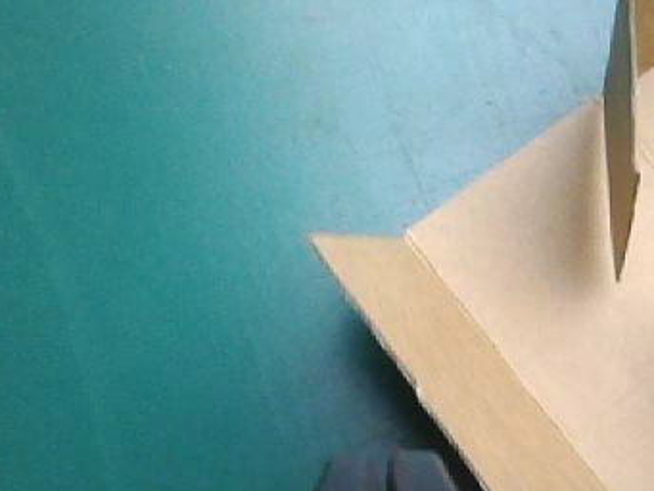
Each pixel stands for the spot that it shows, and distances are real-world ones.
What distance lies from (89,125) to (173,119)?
1.01 inches

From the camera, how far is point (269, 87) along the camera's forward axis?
29.4 centimetres

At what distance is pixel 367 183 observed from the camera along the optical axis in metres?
0.285

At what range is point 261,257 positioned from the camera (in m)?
0.281

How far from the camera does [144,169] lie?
0.290 meters

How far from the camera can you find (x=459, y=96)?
0.948 feet

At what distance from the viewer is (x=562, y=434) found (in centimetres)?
25.3

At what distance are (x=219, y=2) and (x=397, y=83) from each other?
0.062 metres

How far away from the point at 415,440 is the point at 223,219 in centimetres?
8.6

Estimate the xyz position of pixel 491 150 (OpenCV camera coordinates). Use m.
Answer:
(0.050, -0.029, 0.284)

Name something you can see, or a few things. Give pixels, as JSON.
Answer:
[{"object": "cover", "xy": [507, 419]}]

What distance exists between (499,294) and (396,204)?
0.137ft

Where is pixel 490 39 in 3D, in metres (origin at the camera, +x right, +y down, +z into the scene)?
(0.050, -0.064, 0.293)

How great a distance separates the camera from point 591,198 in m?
0.272

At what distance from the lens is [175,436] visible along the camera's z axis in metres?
0.272
